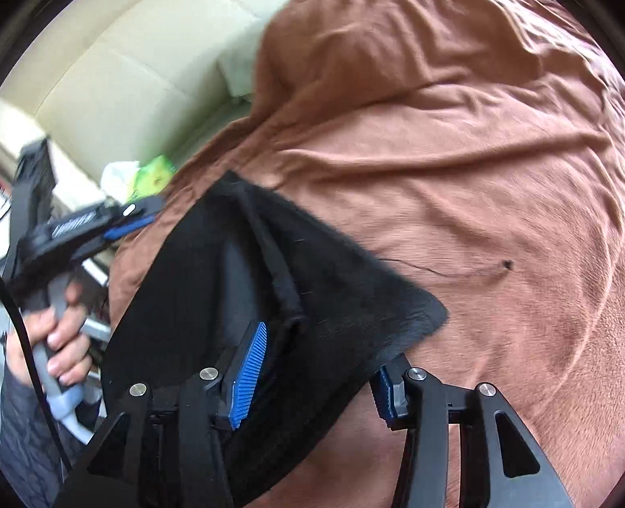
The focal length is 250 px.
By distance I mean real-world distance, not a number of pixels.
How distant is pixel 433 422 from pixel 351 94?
0.258 meters

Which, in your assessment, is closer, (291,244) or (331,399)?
(331,399)

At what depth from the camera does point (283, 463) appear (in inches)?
3.50

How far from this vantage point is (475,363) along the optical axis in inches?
3.12

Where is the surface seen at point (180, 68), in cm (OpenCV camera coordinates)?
(-34.9, -49.6, 45.2)

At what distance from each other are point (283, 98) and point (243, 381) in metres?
0.302

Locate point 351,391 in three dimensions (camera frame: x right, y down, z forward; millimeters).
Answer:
(16, 55, 89)

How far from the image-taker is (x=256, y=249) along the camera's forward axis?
16.9cm

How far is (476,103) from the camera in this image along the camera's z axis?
0.453 ft

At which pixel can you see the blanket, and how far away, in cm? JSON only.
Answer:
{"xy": [457, 152], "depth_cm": 12.8}

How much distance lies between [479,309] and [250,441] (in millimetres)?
128

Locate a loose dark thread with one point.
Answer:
(437,271)

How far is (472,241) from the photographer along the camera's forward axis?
10.3 centimetres

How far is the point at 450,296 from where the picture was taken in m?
0.098

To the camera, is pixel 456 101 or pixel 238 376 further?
pixel 456 101

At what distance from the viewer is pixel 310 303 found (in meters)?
0.130

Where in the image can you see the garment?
(218,253)

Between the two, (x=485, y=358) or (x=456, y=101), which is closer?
(x=485, y=358)

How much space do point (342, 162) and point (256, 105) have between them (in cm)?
19.5

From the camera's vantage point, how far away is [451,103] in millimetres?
151
